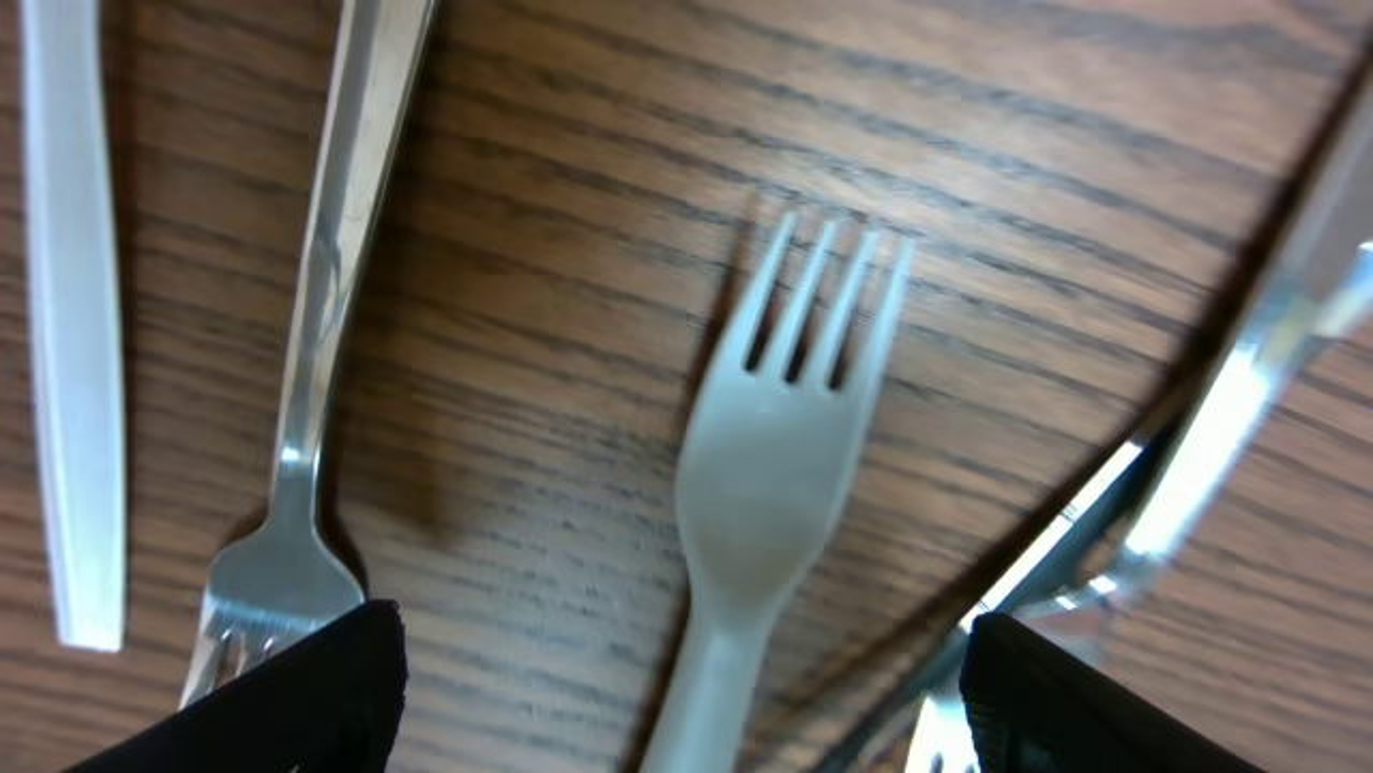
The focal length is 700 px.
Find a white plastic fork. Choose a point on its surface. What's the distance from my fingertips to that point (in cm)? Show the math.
Where the fingertips would meet: at (683, 636), depth ≈ 9.5 cm
White plastic fork: at (779, 430), depth ≈ 10.4 cm
Forward = object depth - fingertip depth = 10.4 - 9.5 = 0.9 cm
Right of the fingertips ≈ 1.4 cm
Down from the fingertips ≈ -2.8 cm
Distance = sqrt(forward^2 + right^2 + down^2) = sqrt(0.9^2 + 1.4^2 + (-2.8)^2) = 3.3 cm
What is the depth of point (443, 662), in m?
0.116
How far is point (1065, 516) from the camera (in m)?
0.114
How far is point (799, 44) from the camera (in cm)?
9.1
